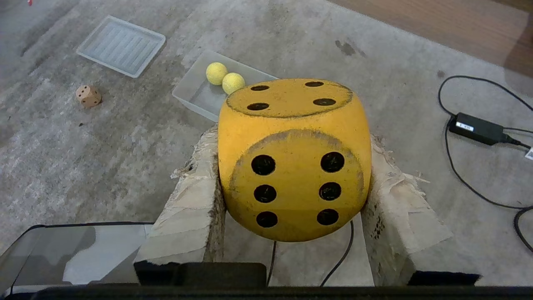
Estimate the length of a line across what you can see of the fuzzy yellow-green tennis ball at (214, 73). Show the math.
Physical span ≈ 6.5 cm
Edges: (210, 82), (221, 63)
Apparent span = √((221 − 210)² + (82 − 63)²) = 22 px
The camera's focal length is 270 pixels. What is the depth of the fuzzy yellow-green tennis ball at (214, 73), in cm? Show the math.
Distance = focal length × physical span ÷ apparent span = 270 × 6.5 ÷ 22 = 79.8 cm
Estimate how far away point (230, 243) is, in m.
0.67
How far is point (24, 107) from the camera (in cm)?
86.9
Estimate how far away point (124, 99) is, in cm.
84.8
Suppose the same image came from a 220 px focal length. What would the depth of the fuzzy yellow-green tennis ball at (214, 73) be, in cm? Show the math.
Distance = focal length × physical span ÷ apparent span = 220 × 6.5 ÷ 22 = 65.0 cm
